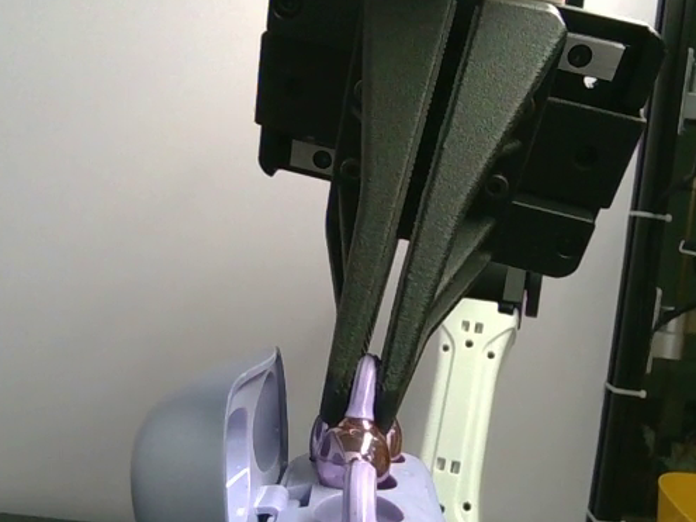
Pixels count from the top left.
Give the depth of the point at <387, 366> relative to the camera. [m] Roughly 0.112 metres from the viewpoint.
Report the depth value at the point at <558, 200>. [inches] The camera is 6.5 inches from the point at <558, 200>.
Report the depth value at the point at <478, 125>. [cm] 12.4 centimetres from the camera.
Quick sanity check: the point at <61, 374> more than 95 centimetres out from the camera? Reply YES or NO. NO
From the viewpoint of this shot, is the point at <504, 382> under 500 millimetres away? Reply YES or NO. NO
